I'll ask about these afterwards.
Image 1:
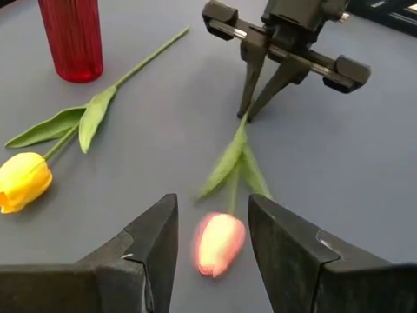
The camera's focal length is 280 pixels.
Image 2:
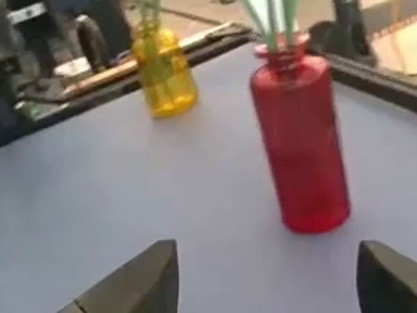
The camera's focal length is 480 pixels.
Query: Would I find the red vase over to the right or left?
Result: Right
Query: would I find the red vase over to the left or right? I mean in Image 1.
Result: Left
